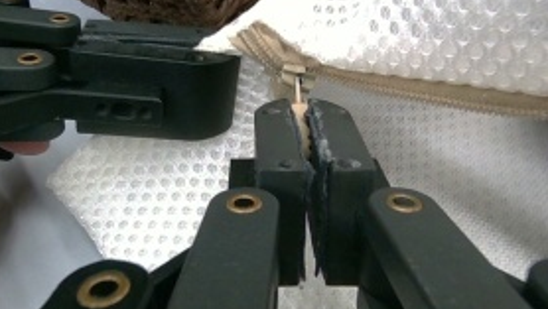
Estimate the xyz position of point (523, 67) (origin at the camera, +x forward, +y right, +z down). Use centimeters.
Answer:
(7.4, 4.4, -1.5)

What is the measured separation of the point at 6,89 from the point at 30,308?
0.087 m

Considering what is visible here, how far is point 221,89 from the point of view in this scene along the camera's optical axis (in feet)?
0.345

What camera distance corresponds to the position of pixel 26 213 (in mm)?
176

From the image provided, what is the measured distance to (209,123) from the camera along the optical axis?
11.0 centimetres

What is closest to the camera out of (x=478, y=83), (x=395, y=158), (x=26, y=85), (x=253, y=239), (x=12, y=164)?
(x=253, y=239)

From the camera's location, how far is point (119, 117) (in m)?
0.109

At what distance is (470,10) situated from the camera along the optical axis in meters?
0.076

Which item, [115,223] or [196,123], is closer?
[196,123]

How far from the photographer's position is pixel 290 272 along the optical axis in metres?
0.075

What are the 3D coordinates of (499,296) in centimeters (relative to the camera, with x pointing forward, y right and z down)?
(4.9, 2.5, 1.6)

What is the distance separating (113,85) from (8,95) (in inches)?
0.93

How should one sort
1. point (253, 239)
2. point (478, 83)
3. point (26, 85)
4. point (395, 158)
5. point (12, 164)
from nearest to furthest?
1. point (253, 239)
2. point (478, 83)
3. point (26, 85)
4. point (395, 158)
5. point (12, 164)

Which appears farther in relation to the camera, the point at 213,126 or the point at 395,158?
the point at 395,158

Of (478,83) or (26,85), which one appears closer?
(478,83)

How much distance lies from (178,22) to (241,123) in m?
0.076

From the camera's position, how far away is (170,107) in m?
0.115

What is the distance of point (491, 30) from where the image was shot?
7.5cm

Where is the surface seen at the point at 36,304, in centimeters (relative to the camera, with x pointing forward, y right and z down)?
(15.0, -8.2, 5.1)

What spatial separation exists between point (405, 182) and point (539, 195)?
0.037m

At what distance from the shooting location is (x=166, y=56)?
109 millimetres

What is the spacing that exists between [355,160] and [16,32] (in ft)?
0.334

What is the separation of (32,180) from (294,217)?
15.6cm
